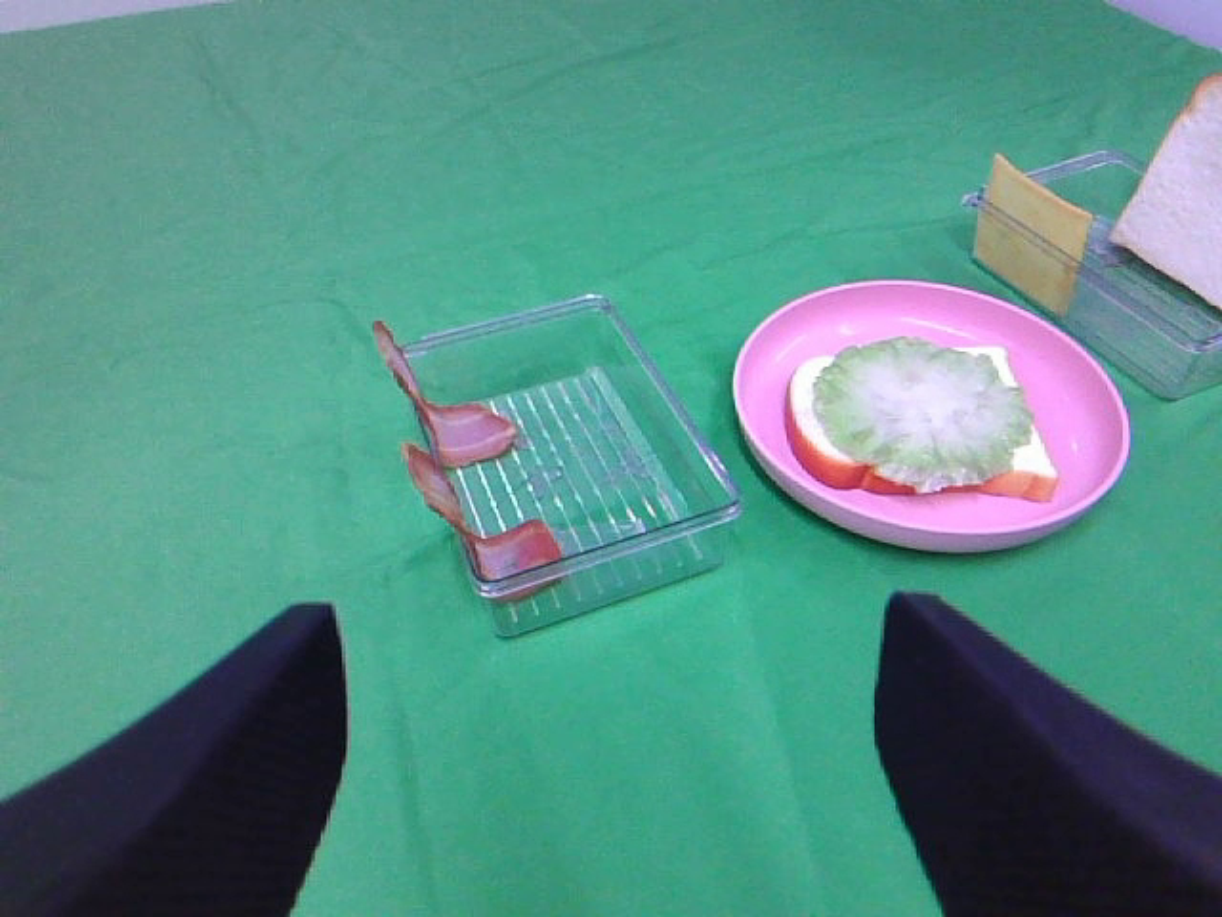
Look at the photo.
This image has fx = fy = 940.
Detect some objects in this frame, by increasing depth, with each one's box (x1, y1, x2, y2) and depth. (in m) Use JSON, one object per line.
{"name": "pink ham slice", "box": [403, 443, 563, 600], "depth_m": 0.487}
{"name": "white bread slice", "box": [785, 348, 1058, 502], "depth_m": 0.492}
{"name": "clear plastic tray", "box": [403, 294, 739, 636], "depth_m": 0.512}
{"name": "green lettuce leaf", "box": [813, 336, 1033, 493], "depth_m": 0.516}
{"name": "pink plate", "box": [733, 281, 1130, 552], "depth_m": 0.531}
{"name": "pink ham slice", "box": [374, 321, 517, 468], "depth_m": 0.548}
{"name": "clear plastic tray", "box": [962, 151, 1222, 399], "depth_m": 0.552}
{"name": "yellow cheese slice", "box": [974, 155, 1092, 315], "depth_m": 0.613}
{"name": "white bread slice", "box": [1111, 73, 1222, 308], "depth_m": 0.631}

